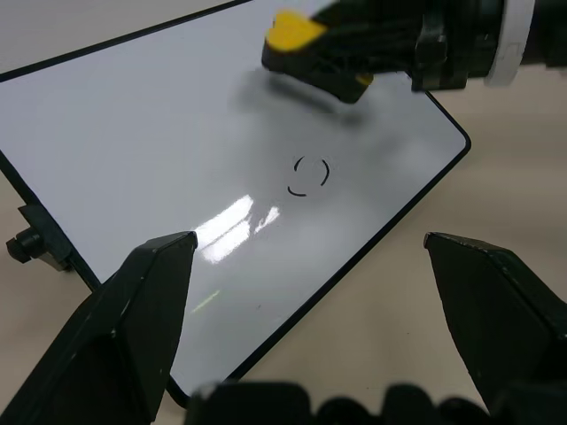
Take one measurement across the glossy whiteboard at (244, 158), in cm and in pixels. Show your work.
Actual size: about 19.1 cm
Endpoints: (150, 34), (333, 275)
Apparent size = sqrt((333 - 150)^2 + (275 - 34)^2) = 303 px
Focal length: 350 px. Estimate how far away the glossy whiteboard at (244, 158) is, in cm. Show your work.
Depth = focal length * actual size / apparent size = 350 * 19.1 / 303 = 22.1 cm
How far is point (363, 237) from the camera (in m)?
0.22
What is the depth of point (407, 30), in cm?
17.5
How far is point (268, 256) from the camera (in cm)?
20.1
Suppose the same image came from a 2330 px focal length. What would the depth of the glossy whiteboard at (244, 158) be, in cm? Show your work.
Depth = focal length * actual size / apparent size = 2330 * 19.1 / 303 = 146.9 cm
